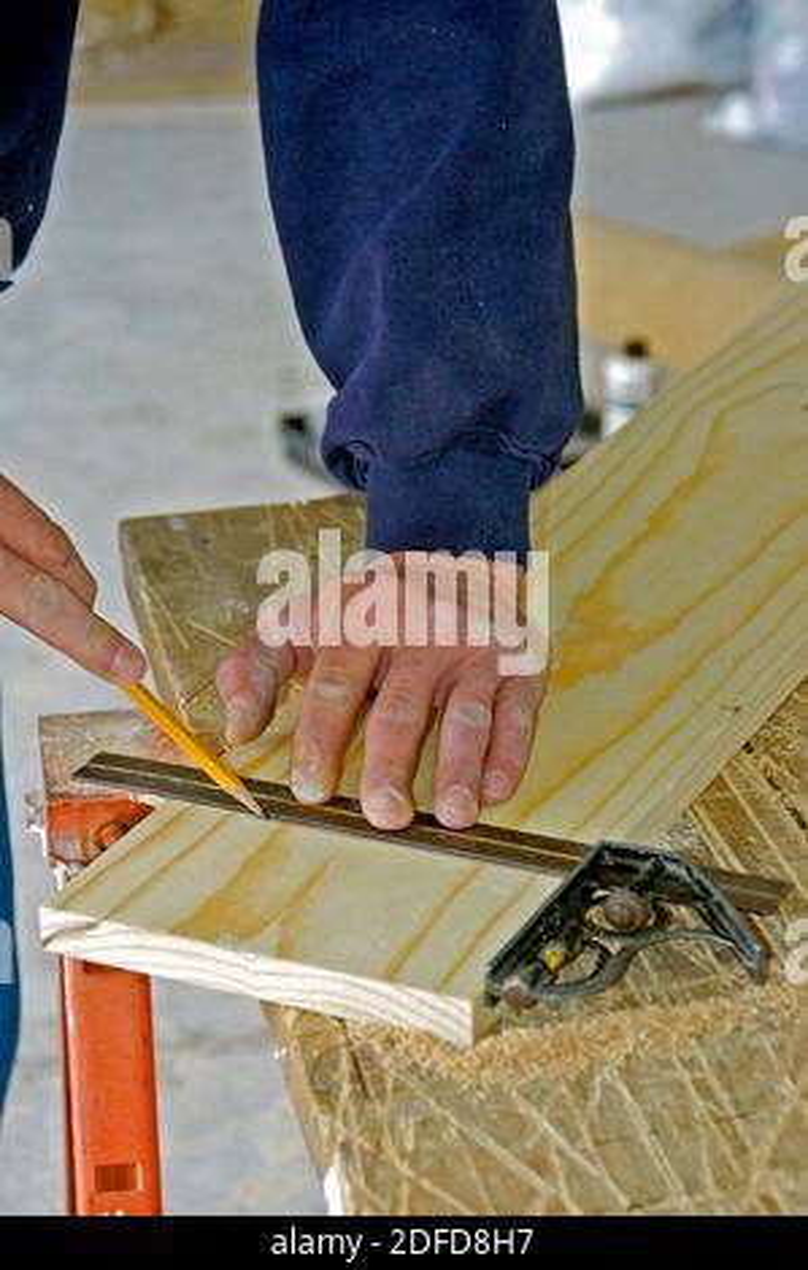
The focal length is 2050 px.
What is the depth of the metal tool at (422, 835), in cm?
111.0
